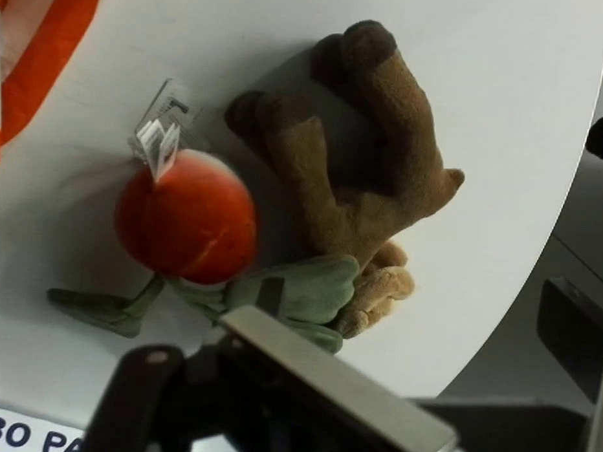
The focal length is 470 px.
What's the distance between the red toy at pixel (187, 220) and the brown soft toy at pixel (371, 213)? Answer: From the red toy at pixel (187, 220) to the brown soft toy at pixel (371, 213) it is 10.4 centimeters.
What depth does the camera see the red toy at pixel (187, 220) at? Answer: The estimated depth of the red toy at pixel (187, 220) from the camera is 24.6 centimeters.
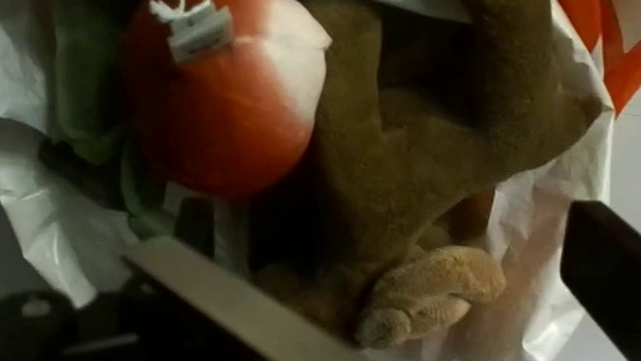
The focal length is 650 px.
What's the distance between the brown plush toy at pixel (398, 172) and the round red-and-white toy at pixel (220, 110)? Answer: From the brown plush toy at pixel (398, 172) to the round red-and-white toy at pixel (220, 110) it is 6.7 centimeters.
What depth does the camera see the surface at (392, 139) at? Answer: The estimated depth of the surface at (392, 139) from the camera is 23.3 centimeters.
